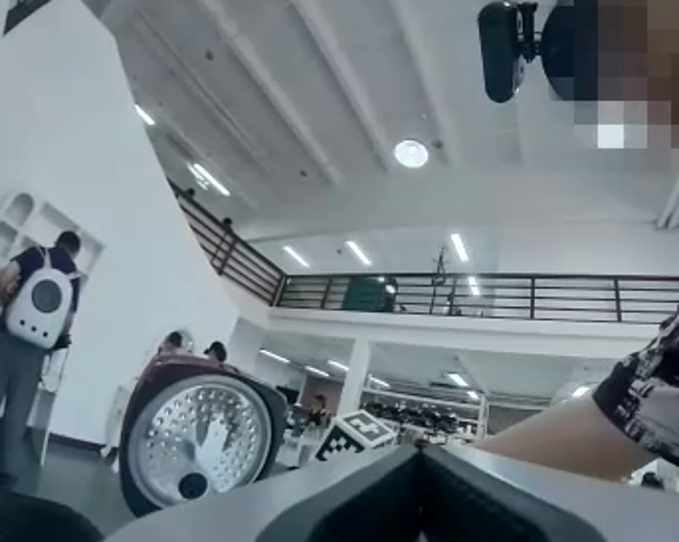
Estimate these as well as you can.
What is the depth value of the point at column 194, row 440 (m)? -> 0.42 m
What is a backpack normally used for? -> It is used for carrying belongings on a person's back.
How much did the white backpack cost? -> I can't tell the backpack's price from the photo.
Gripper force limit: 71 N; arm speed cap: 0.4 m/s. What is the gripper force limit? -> The gripper force limit is 71 N.
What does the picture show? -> It shows a tilted view of a large white indoor space with a railed upper level, a few people, a round metallic object with many holes, and a black-and-white marker cube.
